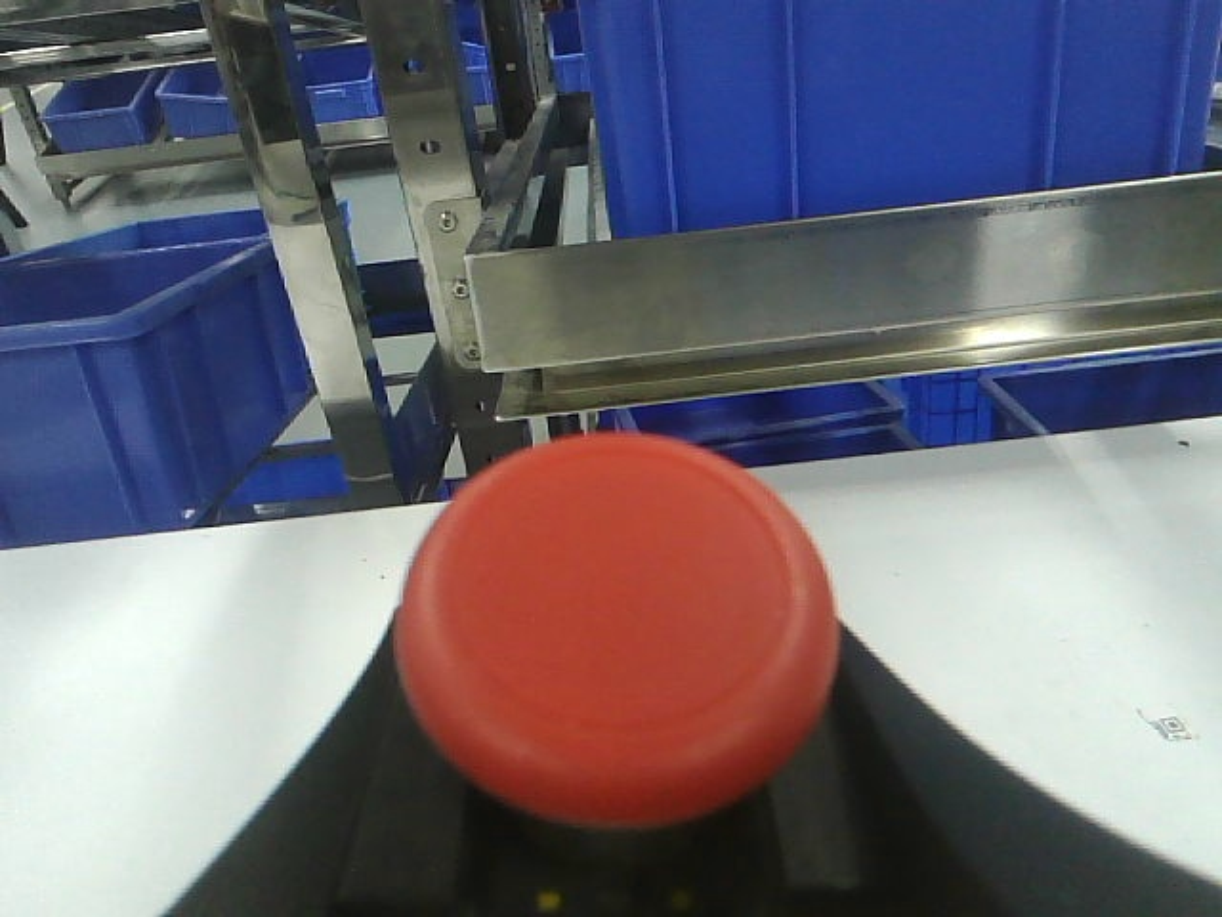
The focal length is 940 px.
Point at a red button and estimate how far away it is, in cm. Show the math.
Location: (617, 631)
Edge pixels: (413, 563), (826, 701)
Size in the image = √((826 − 413)² + (701 − 563)²) = 435 px
Physical size ≈ 3.8 cm
Distance = focal length × physical size / size in the image = 940 × 3.8 / 435 = 8.2 cm
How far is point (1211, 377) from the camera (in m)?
1.24
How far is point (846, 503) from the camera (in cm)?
58.6
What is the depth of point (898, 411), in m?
1.19
